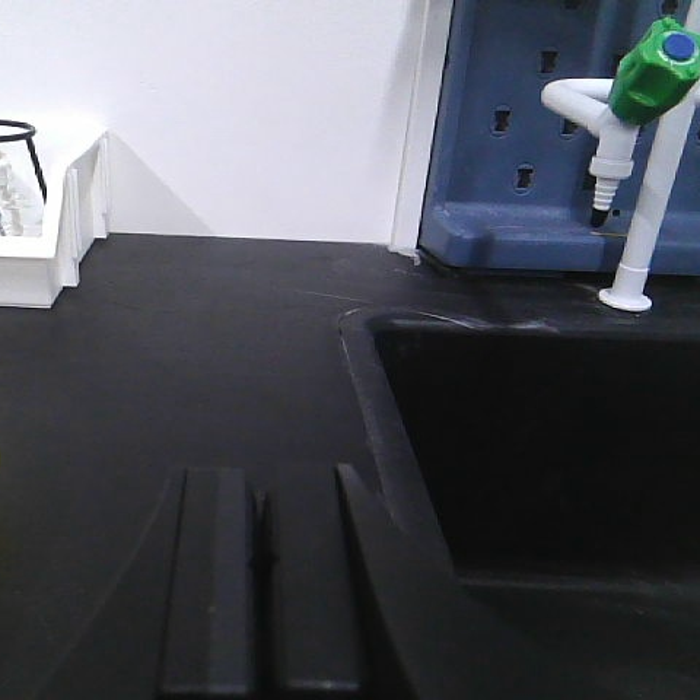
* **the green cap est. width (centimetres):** 3.9
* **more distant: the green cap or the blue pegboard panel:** blue pegboard panel
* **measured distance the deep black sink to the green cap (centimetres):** 35.3
